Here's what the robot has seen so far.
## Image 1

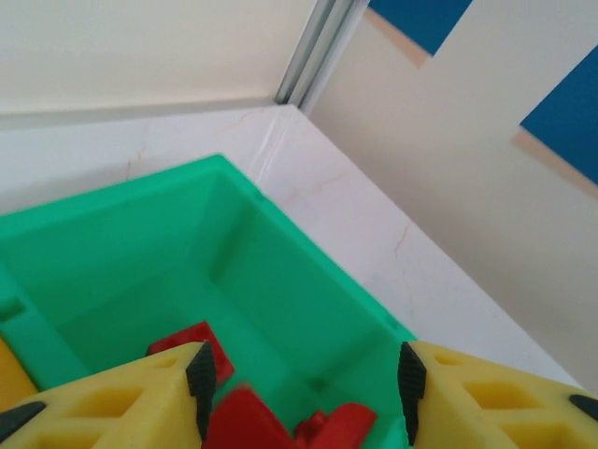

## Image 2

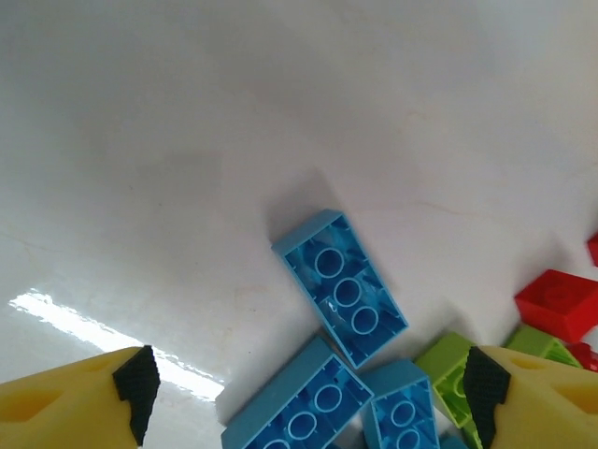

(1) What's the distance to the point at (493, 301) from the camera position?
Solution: 0.211 m
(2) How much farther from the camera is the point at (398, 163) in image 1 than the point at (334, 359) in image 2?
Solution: 0.275 m
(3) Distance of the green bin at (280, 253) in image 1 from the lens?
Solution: 0.188 m
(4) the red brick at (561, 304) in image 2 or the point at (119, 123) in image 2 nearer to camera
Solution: the point at (119, 123) in image 2
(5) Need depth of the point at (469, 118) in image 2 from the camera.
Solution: 0.190 m
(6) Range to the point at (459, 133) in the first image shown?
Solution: 0.386 m
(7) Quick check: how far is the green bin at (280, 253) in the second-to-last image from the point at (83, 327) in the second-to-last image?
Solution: 0.106 m
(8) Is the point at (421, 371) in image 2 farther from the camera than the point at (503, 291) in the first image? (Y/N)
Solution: N
